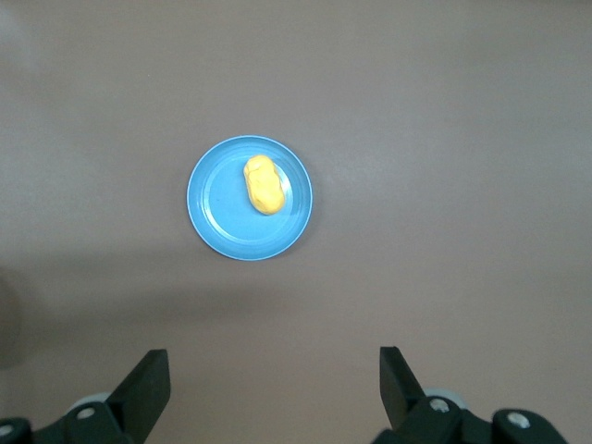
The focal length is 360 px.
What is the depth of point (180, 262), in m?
0.59
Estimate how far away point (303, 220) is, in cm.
57.5
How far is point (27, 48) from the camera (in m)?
0.56
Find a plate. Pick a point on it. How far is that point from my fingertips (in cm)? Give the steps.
Where the fingertips would meet: pixel (274, 353), depth ~ 16.4 cm
Plate: pixel (228, 224), depth ~ 58.0 cm
Ahead = object depth - fingertip depth = 58.0 - 16.4 = 41.6 cm
Right of the fingertips ~ -10.1 cm
Down from the fingertips ~ -5.8 cm
Distance = sqrt(ahead**2 + right**2 + down**2) = sqrt(41.6**2 + (-10.1)**2 + (-5.8)**2) = 43.2 cm
